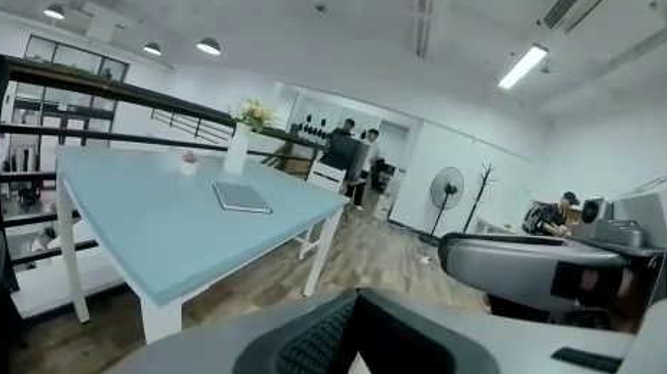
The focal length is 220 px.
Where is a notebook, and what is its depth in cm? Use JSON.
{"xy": [242, 197], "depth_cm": 66.6}
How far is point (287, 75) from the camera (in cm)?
443.0
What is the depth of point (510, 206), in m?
3.568
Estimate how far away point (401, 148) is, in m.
4.896
